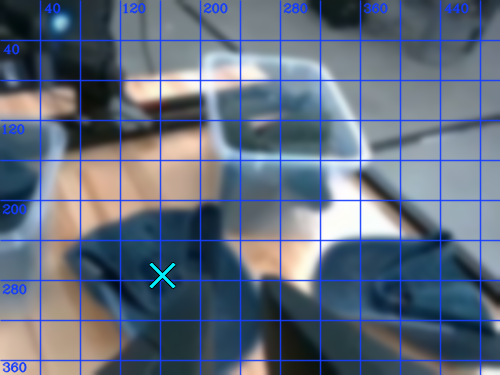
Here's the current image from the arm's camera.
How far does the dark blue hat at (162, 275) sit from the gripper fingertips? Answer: 17.2 in in a straight line.
